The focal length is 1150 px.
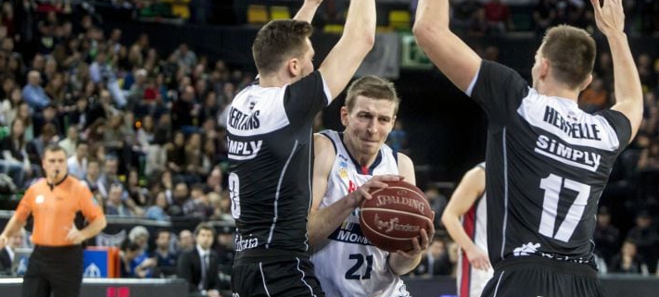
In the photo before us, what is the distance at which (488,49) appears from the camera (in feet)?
78.4

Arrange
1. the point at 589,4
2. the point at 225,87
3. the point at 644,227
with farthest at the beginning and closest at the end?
1. the point at 589,4
2. the point at 225,87
3. the point at 644,227

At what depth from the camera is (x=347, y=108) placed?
20.2ft

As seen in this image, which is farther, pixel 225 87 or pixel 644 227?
pixel 225 87

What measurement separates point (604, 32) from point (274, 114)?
1.56m

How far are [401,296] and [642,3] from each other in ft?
68.7

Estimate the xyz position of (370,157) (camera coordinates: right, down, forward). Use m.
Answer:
(0.22, 0.05, 6.17)

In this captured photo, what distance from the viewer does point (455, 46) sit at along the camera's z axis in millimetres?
4800

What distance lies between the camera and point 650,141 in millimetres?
20170

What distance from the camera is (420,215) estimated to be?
5516 mm

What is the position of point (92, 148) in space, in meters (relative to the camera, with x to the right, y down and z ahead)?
(-3.47, 0.00, 16.77)

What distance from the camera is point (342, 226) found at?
19.6 feet

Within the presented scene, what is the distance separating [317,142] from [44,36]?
1570 centimetres

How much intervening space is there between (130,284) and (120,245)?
2284 millimetres

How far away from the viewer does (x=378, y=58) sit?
922 inches

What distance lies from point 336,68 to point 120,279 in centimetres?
749

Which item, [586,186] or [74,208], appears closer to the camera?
[586,186]

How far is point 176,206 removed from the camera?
16322 mm

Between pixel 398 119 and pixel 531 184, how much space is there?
67.5ft

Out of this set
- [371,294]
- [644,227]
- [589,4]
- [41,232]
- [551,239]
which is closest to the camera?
[551,239]

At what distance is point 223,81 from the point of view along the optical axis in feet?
73.5

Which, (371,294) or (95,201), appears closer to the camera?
(371,294)

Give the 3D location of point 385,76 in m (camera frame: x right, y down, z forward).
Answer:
(1.15, -1.49, 23.67)
